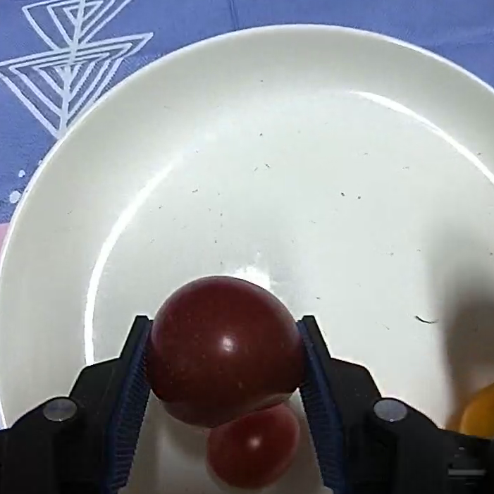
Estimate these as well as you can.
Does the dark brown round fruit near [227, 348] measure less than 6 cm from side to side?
Yes
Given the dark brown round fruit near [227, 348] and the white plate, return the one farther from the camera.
The white plate
